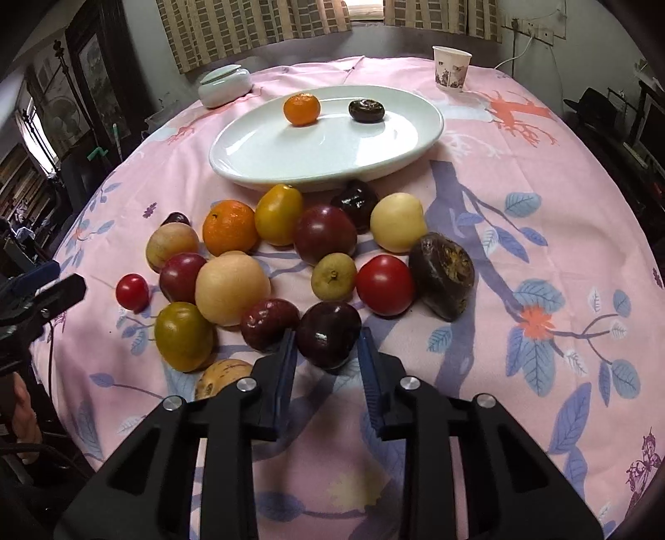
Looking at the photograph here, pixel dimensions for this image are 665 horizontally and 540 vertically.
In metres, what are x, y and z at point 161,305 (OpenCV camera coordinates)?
(-0.133, 0.027, 0.170)

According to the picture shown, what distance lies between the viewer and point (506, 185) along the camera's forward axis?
181 mm

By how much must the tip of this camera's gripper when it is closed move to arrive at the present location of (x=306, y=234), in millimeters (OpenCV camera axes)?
(-14, -59, 20)

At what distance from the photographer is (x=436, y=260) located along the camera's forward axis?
12.1cm

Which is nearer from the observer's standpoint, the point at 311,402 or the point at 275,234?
the point at 311,402

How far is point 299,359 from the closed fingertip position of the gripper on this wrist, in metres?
0.02

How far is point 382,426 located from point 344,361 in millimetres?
58

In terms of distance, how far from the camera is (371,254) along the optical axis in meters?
0.17

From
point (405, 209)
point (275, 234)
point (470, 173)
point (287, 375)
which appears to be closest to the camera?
point (287, 375)

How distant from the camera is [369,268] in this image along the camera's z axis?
135 millimetres

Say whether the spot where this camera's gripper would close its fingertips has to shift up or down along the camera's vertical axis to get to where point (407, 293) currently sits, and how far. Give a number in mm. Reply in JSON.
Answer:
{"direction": "up", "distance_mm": 25}

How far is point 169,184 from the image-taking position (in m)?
0.28

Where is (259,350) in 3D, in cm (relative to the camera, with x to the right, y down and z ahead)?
(-3.7, 4.2, 12.8)

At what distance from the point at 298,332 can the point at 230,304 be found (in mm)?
40

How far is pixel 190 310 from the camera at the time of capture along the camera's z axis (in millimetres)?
132

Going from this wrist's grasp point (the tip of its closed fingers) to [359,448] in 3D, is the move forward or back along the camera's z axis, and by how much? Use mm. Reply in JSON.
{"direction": "back", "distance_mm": 26}

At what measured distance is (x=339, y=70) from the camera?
1.505 feet

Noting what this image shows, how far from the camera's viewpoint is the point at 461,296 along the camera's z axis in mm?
119

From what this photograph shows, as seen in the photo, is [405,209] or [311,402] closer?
[311,402]

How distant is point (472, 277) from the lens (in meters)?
0.12

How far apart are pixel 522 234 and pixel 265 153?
26.6cm

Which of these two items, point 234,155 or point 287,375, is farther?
point 234,155

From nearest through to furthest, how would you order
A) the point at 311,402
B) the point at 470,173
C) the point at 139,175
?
the point at 311,402
the point at 470,173
the point at 139,175

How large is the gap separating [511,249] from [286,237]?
0.16 metres

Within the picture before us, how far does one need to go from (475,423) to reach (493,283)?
0.11m

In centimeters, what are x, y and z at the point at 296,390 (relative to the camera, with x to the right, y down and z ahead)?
(-1.8, 6.3, 12.5)

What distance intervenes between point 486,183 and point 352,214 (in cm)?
13.2
